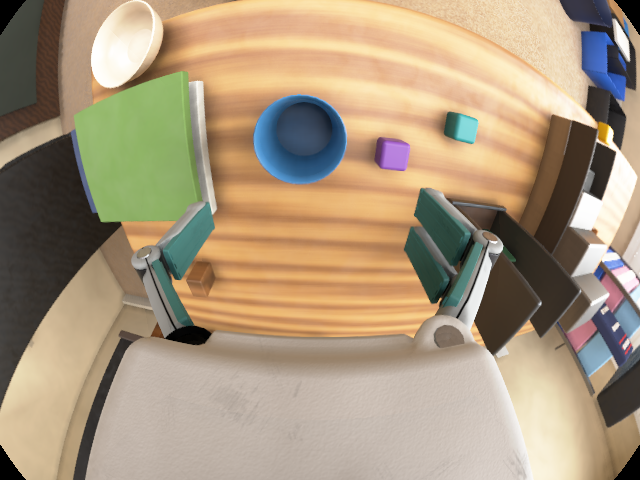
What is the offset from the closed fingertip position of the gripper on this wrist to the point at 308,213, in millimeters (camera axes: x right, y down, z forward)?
(-12, -23, 185)

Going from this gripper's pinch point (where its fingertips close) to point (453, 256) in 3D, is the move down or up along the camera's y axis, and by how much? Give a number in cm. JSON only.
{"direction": "down", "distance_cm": 2.1}

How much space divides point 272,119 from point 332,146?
2.72 inches

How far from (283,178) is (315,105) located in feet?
0.349

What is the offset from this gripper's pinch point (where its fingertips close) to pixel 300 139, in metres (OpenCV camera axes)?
(-0.019, -0.106, 0.124)

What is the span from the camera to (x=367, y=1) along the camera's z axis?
155mm

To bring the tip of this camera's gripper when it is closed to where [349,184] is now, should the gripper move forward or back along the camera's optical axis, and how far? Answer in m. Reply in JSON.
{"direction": "forward", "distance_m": 0.161}

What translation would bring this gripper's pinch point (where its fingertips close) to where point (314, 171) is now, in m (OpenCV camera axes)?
(-0.001, -0.052, 0.084)

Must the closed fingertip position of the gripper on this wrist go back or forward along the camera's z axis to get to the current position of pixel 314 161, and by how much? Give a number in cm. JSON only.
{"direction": "forward", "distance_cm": 11.0}

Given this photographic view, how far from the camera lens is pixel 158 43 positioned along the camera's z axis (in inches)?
5.68

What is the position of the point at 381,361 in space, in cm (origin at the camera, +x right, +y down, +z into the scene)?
(1.1, 2.2, 3.6)

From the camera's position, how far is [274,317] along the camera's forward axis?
450mm

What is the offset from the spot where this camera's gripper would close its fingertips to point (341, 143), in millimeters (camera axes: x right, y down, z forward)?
(23, -71, 59)

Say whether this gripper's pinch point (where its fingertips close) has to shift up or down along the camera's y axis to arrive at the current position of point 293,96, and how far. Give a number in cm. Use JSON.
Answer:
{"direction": "up", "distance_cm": 10.1}

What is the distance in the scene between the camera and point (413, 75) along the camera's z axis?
20.7 centimetres

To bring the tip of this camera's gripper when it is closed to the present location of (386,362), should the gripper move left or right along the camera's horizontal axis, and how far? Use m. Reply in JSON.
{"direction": "right", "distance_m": 0.016}

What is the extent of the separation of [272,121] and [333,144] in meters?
0.069

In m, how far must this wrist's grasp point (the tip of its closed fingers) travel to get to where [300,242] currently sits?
0.215

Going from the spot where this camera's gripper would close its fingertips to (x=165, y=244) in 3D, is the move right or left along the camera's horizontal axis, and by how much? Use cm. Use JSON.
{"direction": "left", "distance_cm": 6.6}

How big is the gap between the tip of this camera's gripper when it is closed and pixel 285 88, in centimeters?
18.6
